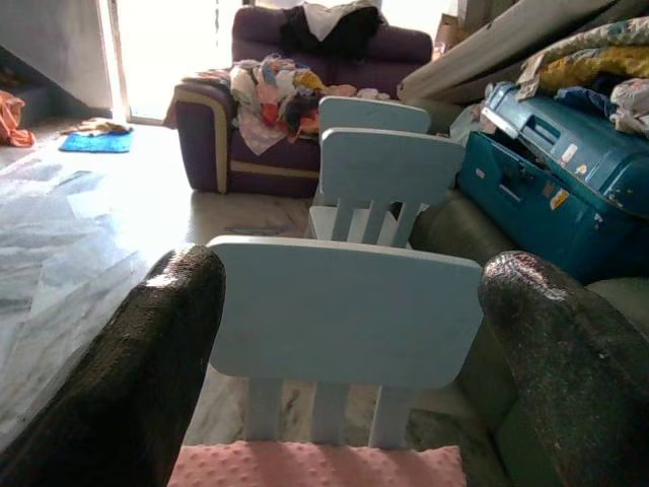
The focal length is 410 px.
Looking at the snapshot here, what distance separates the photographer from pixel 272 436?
58.0cm

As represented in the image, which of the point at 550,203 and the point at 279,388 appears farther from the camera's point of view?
the point at 550,203

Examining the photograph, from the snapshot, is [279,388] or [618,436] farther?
[279,388]

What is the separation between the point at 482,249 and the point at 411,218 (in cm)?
22.4

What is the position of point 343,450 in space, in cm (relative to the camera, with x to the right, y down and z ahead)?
(2.2, 29.7, 57.0)

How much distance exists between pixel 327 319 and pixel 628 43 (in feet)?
3.111

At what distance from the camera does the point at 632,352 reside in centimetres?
6.3

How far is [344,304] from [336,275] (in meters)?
0.042

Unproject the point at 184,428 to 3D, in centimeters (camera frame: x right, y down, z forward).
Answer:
(-2.8, 3.7, 7.9)

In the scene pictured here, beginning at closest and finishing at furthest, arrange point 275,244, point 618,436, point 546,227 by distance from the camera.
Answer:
point 618,436 < point 275,244 < point 546,227

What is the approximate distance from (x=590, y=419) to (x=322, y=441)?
586 mm

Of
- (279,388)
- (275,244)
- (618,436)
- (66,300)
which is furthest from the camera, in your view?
(66,300)

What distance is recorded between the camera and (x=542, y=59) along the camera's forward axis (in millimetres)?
1063

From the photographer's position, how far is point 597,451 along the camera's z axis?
65 millimetres

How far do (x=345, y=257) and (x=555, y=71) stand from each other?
34.99 inches

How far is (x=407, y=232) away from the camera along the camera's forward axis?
3.939ft

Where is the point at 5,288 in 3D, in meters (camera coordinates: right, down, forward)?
(-1.019, 0.156, 1.281)

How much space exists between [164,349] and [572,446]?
7.2cm

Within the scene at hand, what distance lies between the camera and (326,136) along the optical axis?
0.976m

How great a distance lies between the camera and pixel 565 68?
1.014 m

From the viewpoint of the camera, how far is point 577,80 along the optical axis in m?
1.004

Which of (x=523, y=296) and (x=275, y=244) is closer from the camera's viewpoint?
(x=523, y=296)

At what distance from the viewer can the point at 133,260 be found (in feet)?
4.911
